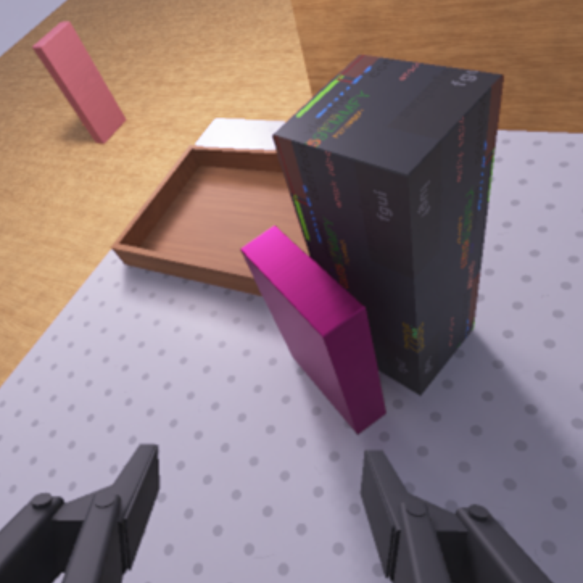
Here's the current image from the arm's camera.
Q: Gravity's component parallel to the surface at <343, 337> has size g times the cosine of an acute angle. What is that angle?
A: 0°
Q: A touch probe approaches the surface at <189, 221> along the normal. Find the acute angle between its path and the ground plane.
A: 90°
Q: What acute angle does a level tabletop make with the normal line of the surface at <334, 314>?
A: 89°
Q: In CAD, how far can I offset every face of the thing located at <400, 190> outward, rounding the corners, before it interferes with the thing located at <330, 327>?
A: 1.0cm
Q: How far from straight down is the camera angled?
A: 41°
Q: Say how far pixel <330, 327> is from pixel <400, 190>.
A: 8.5cm
